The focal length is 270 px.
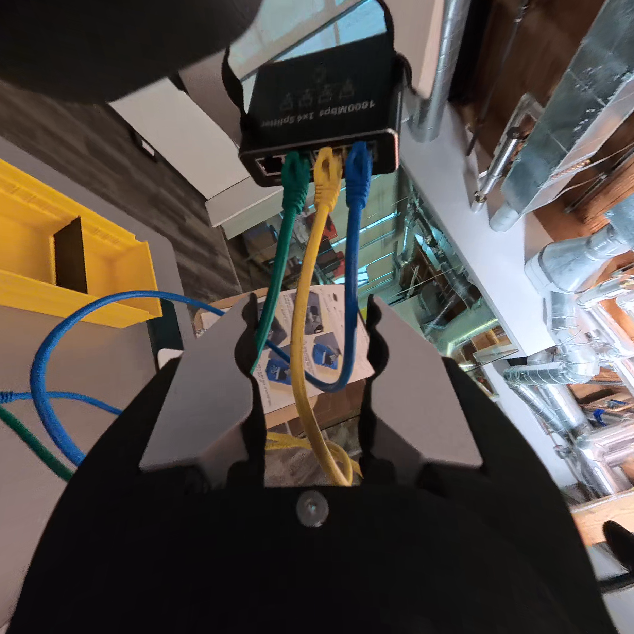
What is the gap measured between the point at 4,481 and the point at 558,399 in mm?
3873

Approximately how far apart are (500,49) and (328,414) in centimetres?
389.0

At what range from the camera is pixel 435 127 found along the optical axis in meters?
2.995

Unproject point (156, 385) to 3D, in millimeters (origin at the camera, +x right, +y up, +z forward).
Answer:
(-48, -21, 81)

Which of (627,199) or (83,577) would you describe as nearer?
(83,577)

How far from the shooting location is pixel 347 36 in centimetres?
265.8

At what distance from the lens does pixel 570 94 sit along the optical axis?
4.932ft

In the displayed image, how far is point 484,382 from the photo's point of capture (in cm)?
423.8

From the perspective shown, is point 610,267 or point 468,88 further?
point 468,88

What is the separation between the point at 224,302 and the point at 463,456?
27.98 inches

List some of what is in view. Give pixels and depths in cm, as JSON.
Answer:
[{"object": "yellow bin", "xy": [60, 253], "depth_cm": 54.0}, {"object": "grey table", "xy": [106, 362], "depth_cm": 56.0}, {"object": "board", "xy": [314, 344], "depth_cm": 69.3}, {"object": "switch", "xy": [322, 115], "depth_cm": 13.9}]

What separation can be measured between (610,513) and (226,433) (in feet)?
11.283

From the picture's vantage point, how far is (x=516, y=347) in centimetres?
262.9

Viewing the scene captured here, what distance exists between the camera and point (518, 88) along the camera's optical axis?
8.643 ft

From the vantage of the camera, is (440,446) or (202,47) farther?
(440,446)

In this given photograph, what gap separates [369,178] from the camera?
5.17 inches

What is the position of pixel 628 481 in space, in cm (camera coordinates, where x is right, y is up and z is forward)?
(293.5, -156.1, 259.9)

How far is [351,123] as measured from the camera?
0.133 metres
